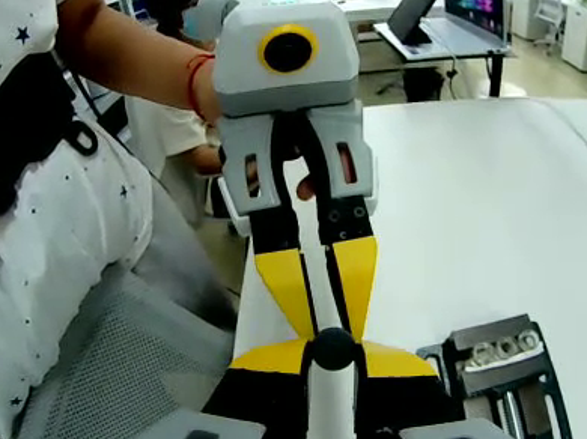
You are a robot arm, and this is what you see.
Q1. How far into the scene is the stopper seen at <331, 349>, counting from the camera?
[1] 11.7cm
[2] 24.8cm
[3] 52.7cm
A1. [1] 11.7cm

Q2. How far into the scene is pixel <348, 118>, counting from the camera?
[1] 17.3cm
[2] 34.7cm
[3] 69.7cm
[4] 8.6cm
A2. [1] 17.3cm

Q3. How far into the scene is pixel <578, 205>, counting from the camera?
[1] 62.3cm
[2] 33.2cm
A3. [2] 33.2cm

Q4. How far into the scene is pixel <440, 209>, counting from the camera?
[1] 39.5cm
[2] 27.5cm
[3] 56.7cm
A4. [1] 39.5cm

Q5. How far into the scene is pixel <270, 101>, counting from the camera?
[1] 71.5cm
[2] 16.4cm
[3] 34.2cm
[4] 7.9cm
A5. [2] 16.4cm

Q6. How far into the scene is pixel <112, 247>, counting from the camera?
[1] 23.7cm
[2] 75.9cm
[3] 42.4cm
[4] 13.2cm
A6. [1] 23.7cm

